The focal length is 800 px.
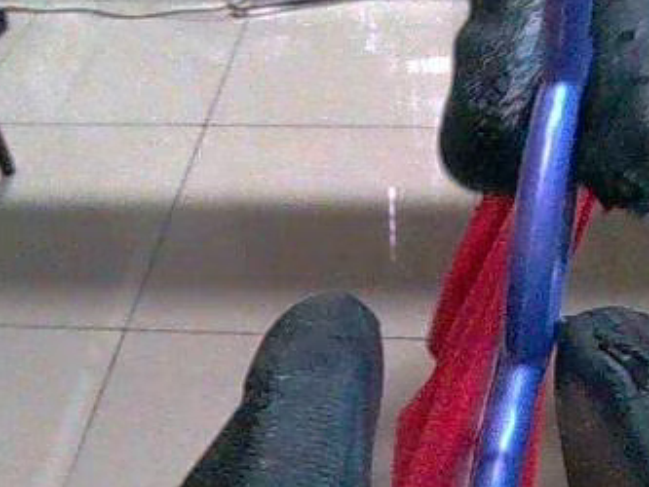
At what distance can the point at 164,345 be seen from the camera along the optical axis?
1188 mm

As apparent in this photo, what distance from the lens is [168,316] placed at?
1.23 m

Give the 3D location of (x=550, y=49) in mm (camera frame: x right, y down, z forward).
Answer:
(25, -21, 86)

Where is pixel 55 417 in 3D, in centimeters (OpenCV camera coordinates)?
(-36.6, 24.0, 111.0)

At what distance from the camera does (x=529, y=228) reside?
0.286 ft

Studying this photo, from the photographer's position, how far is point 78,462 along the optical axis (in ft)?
3.46

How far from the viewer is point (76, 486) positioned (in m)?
1.03

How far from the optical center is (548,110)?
0.279ft

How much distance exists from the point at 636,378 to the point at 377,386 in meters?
0.03

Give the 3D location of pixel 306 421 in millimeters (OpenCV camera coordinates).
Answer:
(-1, 16, 69)

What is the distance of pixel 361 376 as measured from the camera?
3.14 inches

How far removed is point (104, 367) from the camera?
45.99 inches

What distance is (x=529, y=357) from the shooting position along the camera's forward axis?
91mm
